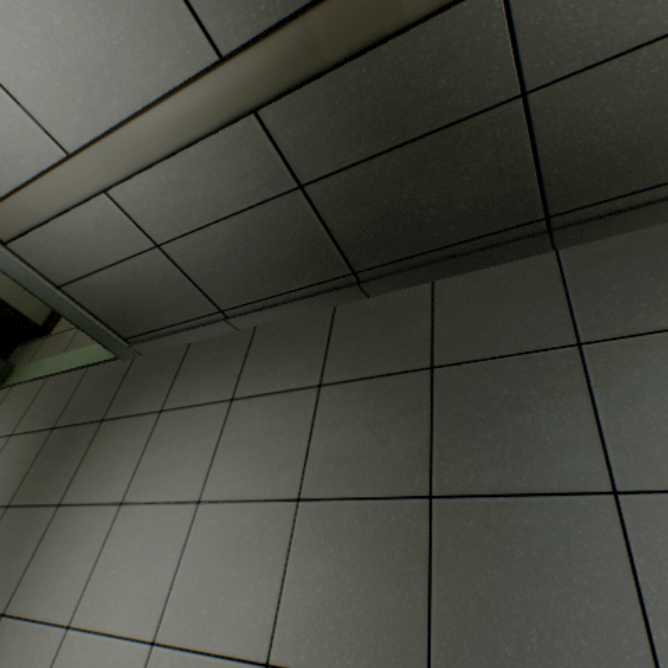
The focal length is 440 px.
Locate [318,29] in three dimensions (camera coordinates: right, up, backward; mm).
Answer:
(-46, 875, -1290)

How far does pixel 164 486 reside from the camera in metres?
2.01

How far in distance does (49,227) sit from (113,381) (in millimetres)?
1095

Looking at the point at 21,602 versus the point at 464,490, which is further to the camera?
the point at 21,602

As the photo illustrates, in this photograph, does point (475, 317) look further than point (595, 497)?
Yes

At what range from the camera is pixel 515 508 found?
50.4 inches

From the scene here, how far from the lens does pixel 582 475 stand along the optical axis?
1.26 metres

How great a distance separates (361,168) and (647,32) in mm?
881

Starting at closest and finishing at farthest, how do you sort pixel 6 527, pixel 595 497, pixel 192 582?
pixel 595 497 → pixel 192 582 → pixel 6 527

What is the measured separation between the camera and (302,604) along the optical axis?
1.39 metres

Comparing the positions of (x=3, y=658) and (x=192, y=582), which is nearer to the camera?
(x=192, y=582)

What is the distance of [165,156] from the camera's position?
1.68 metres

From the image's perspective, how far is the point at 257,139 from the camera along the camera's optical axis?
162 cm

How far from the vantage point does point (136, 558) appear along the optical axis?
5.98ft

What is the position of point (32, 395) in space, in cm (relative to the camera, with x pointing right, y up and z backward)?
(-227, -46, -328)

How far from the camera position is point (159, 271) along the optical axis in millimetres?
2249

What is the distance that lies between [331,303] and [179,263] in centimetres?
77

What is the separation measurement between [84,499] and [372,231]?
77.0 inches

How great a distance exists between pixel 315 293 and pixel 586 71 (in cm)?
133

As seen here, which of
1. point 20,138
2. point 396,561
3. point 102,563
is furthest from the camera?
point 102,563

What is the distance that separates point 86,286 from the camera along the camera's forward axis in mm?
2429

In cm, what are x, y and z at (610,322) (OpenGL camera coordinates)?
(92, 4, -150)

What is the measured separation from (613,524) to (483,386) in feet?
1.80
